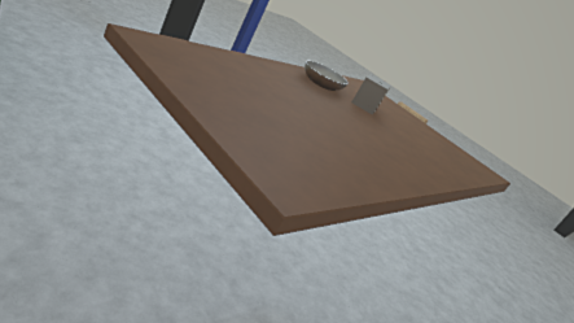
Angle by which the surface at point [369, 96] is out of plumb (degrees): 0
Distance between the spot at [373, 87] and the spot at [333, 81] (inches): 3.9
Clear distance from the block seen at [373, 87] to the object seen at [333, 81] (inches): 1.3
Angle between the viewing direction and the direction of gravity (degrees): 66
